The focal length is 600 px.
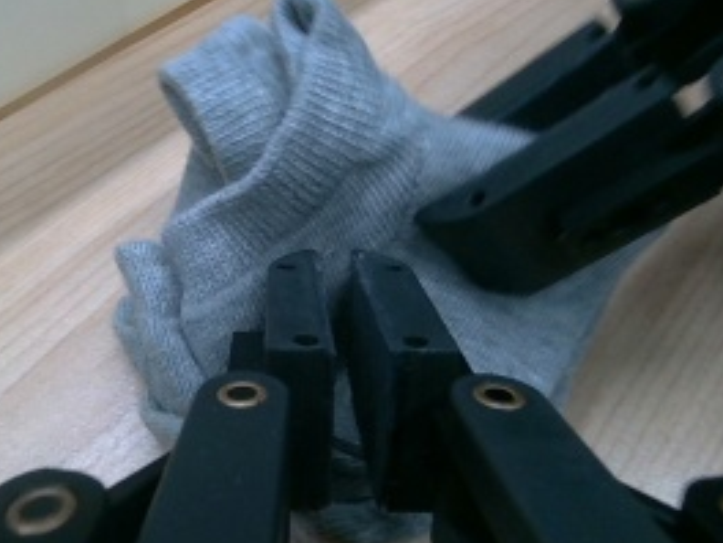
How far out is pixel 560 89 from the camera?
0.10 metres

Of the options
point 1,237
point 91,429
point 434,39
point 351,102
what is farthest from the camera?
point 434,39

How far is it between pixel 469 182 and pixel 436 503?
0.164ft

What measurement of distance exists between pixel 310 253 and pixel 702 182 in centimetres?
5.6

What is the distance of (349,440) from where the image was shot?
9.1cm

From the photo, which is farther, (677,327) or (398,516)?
(677,327)

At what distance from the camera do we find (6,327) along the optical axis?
0.387 feet

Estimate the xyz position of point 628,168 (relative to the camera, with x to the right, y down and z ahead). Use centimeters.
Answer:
(3.8, -1.5, 9.2)

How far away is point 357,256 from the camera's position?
0.302 ft

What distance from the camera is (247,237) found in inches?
3.60

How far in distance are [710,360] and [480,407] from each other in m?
0.09

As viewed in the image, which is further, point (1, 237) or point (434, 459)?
point (1, 237)

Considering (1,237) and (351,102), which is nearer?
(351,102)

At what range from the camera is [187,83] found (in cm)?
8.7

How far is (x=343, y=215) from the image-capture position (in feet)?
0.31

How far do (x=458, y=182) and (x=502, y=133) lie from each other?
0.01 m

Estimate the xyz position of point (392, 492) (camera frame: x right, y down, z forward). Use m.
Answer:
(0.004, 0.027, 0.074)

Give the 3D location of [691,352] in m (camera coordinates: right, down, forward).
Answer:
(0.065, 0.016, 0.129)

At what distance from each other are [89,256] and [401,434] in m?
0.09

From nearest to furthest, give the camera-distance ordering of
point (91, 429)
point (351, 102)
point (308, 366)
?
point (308, 366)
point (351, 102)
point (91, 429)

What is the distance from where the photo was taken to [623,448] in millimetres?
116

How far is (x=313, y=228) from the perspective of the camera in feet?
0.31
